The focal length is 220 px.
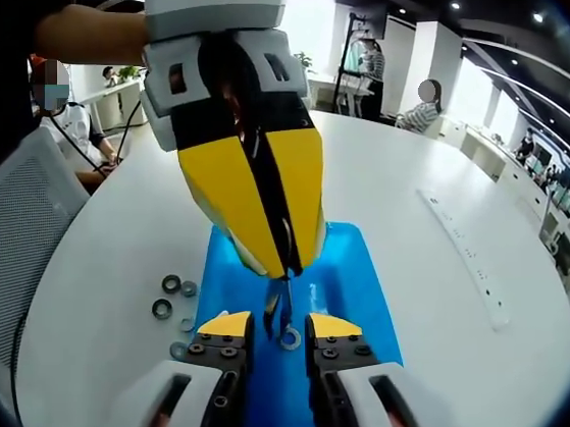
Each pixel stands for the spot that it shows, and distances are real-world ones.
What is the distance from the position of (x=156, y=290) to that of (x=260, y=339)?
104 mm

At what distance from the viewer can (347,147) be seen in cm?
45.6

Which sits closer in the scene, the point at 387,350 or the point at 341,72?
the point at 387,350

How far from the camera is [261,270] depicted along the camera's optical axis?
0.204 feet

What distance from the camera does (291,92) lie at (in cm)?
8.1

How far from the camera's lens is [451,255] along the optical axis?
0.777 feet

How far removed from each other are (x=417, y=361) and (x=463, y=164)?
2.549 feet

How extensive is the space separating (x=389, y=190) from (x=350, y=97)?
204.9 centimetres

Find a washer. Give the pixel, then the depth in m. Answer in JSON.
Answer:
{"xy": [292, 338], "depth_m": 0.148}

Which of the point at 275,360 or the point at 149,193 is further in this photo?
the point at 149,193

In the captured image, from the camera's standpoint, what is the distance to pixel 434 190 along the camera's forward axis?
37.3cm

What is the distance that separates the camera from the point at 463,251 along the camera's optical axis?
243 mm

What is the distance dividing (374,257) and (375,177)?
0.632 ft

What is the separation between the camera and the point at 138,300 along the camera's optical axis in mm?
151

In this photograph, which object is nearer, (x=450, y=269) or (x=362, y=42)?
(x=450, y=269)

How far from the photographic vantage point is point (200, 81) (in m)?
0.07

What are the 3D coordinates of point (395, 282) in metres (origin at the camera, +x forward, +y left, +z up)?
(0.200, -0.118, -0.073)

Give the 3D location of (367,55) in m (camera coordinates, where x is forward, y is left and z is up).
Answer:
(1.460, -0.753, 1.436)
